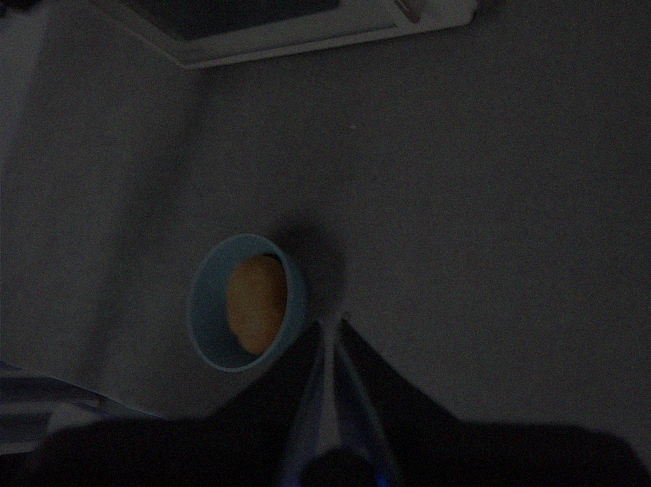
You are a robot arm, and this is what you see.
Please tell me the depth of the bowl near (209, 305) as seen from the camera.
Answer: 44.2 cm
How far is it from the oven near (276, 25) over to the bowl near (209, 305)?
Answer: 28.0 cm
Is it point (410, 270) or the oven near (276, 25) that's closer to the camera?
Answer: point (410, 270)
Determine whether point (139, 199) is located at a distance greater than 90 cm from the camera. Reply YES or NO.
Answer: NO
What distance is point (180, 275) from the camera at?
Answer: 53.2 cm
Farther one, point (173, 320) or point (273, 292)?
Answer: point (173, 320)
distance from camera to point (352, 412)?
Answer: 9.9 cm
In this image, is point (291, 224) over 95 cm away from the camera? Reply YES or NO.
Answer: NO
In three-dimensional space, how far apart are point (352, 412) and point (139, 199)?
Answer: 57.5 cm
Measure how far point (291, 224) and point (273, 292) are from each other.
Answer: 9.6 cm
